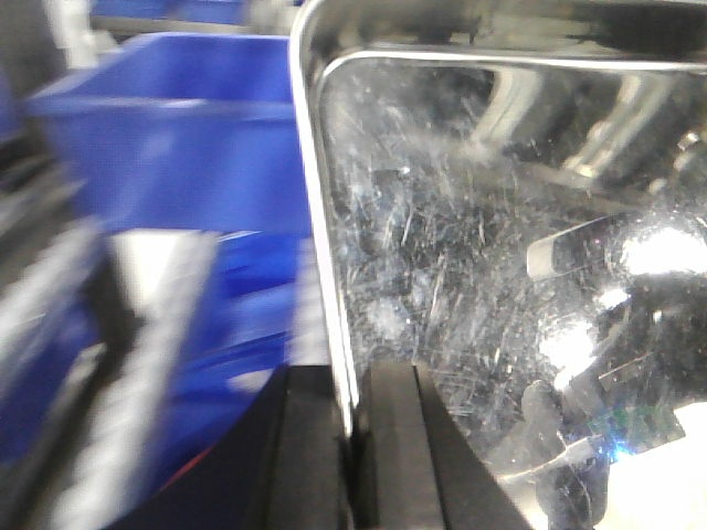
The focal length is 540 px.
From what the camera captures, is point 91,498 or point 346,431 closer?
point 346,431

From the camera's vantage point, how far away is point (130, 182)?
1.977 feet

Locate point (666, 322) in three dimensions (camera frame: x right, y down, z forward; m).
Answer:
(0.112, 0.029, 0.189)

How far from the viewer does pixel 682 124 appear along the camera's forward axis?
222mm

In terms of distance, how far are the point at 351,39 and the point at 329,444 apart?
15.4cm

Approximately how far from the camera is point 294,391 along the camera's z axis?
10.1 centimetres

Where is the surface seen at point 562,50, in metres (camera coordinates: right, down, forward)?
(0.086, -0.073, 0.211)

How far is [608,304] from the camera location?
0.185 meters

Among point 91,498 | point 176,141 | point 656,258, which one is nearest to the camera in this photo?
point 656,258

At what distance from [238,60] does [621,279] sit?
0.801 m

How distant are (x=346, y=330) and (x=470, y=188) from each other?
0.246 ft

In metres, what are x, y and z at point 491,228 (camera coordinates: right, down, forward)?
(0.052, -0.004, 0.188)

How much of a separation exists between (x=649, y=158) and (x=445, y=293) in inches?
4.27

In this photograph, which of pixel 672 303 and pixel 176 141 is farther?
pixel 176 141

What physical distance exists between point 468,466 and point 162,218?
0.601 m

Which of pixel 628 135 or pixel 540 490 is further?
pixel 628 135

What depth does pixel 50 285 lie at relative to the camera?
58.3cm

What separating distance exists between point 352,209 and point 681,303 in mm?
121

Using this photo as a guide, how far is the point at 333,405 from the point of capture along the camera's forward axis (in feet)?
0.322

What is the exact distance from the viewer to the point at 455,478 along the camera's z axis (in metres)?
0.075

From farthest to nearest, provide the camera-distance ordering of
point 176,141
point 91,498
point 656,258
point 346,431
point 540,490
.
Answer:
point 176,141
point 91,498
point 656,258
point 540,490
point 346,431

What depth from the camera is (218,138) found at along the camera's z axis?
1.887 feet

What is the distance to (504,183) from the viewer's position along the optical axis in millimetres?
198
